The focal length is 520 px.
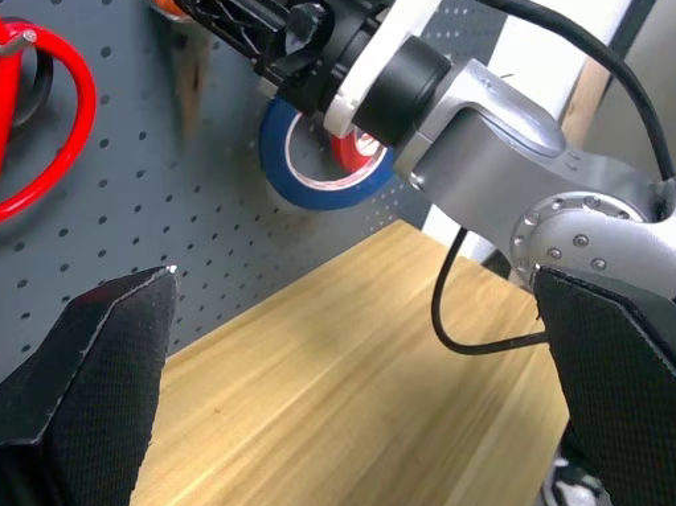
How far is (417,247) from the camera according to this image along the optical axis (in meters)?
0.595

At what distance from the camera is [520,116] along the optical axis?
0.201 meters

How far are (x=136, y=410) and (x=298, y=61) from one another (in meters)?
0.166

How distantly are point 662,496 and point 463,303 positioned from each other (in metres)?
0.478

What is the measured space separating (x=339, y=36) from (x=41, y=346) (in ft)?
0.582

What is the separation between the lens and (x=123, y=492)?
0.075 m

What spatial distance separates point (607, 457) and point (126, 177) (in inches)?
10.97

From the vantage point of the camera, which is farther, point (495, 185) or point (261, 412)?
point (261, 412)

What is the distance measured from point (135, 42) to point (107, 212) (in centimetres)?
10.0

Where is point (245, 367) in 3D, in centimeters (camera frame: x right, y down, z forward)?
(-7.2, 8.8, 39.8)

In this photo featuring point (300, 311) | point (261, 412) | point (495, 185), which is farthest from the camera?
point (300, 311)

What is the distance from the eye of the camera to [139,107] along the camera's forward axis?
0.273 m

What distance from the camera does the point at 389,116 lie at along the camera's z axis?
216mm

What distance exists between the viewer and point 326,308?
472mm

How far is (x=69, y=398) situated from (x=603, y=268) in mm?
185

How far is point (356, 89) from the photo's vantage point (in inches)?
8.31

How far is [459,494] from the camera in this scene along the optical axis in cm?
36.4

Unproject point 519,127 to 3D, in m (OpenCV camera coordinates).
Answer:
(0.069, -0.048, 0.200)

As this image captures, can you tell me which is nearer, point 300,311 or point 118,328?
point 118,328

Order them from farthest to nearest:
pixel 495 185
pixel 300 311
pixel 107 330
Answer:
1. pixel 300 311
2. pixel 495 185
3. pixel 107 330

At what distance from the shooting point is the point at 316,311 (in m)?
0.467

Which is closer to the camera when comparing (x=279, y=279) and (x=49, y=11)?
(x=49, y=11)

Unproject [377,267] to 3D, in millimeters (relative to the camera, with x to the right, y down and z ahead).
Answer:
(40, 15, 545)
